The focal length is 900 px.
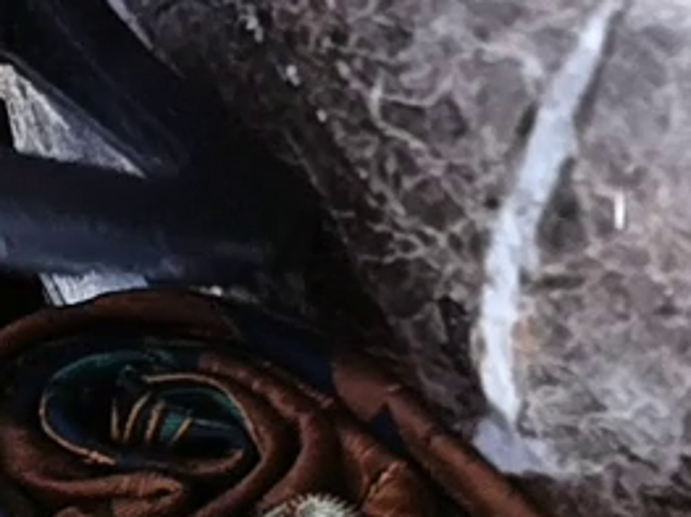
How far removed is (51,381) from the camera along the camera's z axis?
10.6 cm

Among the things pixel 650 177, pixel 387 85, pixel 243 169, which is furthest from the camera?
pixel 243 169

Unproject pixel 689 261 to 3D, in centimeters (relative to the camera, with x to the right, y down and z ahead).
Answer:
(2.4, 0.1, 6.0)

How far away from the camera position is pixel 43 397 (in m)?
0.105

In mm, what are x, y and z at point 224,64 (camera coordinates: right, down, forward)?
(-15, -24, 109)

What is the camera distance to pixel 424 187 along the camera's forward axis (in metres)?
0.083

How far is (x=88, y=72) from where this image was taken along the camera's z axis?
11.0 cm

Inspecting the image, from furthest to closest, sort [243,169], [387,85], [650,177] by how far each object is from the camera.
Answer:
[243,169]
[387,85]
[650,177]

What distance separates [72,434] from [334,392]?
0.030 meters

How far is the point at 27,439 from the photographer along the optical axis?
3.97 inches

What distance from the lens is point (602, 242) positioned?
0.216 feet

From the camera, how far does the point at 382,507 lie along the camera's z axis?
8.7cm

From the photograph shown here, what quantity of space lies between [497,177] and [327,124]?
1.00 inches

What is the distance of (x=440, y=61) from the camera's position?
74 millimetres

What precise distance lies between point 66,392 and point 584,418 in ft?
0.201

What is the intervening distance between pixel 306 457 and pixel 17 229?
3.8 cm

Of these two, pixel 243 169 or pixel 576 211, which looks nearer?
pixel 576 211

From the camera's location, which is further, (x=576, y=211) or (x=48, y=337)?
(x=48, y=337)

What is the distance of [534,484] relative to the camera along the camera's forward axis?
86mm

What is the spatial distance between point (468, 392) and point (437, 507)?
0.012m

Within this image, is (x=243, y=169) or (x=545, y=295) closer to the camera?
(x=545, y=295)

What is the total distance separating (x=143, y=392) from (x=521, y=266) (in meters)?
0.050

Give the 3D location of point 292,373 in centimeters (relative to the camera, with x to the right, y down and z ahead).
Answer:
(-0.6, 1.3, 10.1)
